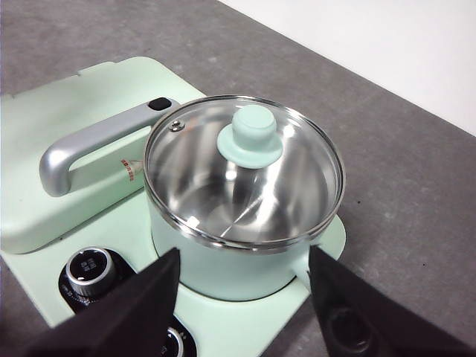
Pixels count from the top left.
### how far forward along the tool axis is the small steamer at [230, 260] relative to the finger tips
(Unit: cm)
around 8.5 centimetres

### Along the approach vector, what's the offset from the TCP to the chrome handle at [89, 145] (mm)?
around 164 millimetres

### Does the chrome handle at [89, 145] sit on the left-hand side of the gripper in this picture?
yep

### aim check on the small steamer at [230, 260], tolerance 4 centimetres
nope

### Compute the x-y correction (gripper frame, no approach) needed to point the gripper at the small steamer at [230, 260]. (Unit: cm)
0.9 centimetres to the left; 6.1 centimetres down

